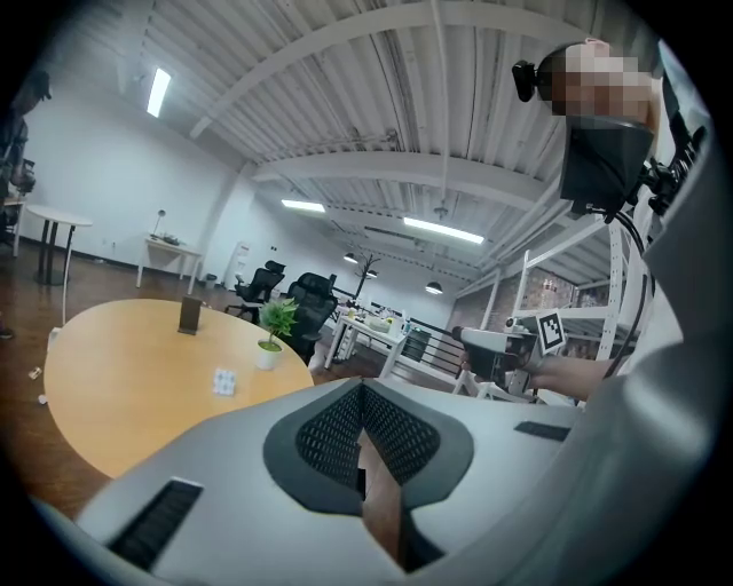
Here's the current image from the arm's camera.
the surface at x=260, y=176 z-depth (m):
3.1
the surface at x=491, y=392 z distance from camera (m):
1.2
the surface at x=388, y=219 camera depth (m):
4.0
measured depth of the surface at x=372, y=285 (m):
5.6
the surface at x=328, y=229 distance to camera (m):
5.7
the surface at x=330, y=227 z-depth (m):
5.6
